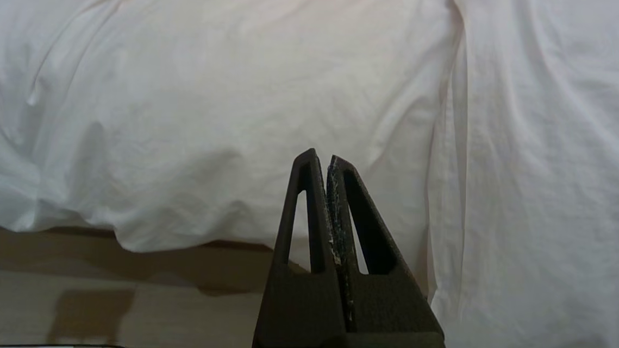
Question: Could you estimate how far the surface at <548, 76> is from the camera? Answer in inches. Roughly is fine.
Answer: 11

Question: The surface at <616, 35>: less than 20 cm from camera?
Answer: No.

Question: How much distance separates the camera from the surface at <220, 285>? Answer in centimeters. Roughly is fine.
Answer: 76

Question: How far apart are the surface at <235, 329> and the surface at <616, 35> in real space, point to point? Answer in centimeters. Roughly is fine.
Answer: 73

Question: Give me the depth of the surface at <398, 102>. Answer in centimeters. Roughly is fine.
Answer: 31

